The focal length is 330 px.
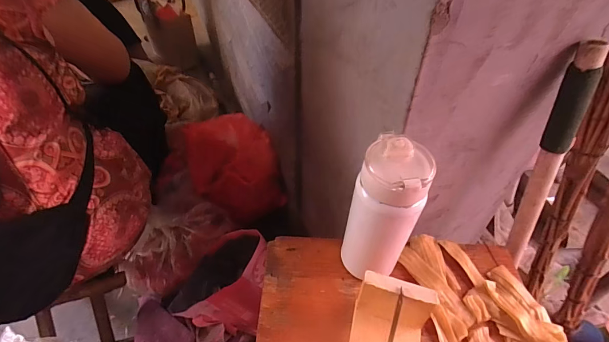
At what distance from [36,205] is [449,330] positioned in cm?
57.7

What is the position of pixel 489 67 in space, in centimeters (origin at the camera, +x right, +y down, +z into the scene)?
(18.0, -10.1, 32.1)

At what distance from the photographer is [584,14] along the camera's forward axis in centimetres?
31.6

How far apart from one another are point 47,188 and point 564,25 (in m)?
0.67

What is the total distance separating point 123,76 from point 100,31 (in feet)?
0.31

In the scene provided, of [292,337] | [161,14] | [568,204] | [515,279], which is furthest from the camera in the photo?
[161,14]

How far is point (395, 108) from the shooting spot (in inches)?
13.37

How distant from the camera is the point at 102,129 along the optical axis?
2.029 ft

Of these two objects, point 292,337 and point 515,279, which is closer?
point 292,337

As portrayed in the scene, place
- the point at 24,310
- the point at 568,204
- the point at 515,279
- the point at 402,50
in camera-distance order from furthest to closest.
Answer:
the point at 568,204 → the point at 24,310 → the point at 515,279 → the point at 402,50

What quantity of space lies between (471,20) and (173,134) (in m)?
0.81

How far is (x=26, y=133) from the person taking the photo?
46.0 cm

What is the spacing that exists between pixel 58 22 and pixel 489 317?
74.7 centimetres

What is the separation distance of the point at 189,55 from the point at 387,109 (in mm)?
1349

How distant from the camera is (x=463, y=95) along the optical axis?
335 millimetres

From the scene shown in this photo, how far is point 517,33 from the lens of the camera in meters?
0.30

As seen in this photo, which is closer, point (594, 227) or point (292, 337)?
point (292, 337)

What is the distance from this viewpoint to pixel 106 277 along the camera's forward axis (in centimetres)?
59.8

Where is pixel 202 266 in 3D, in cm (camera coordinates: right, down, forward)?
(-19.9, 18.6, 64.5)

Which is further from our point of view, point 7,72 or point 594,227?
point 594,227

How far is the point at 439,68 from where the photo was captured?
29.6 cm

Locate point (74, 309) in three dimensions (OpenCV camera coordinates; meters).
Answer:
(-0.541, 0.327, 0.776)

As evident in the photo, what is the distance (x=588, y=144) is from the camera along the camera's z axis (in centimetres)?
57.9
